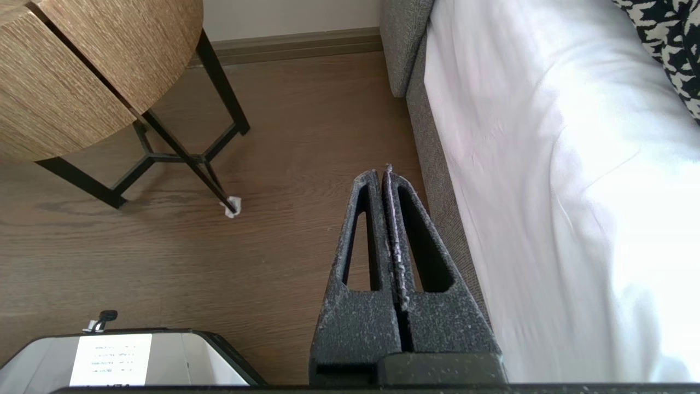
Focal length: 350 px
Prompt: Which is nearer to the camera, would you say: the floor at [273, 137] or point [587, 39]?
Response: point [587, 39]

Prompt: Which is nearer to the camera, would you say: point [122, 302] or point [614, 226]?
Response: point [614, 226]

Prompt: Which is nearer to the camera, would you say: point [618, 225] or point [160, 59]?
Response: point [618, 225]

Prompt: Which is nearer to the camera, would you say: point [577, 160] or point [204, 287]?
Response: point [577, 160]

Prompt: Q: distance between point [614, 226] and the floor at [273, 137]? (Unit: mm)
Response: 784

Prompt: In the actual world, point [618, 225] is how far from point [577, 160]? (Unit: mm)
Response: 61

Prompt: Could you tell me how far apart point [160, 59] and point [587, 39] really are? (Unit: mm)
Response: 435

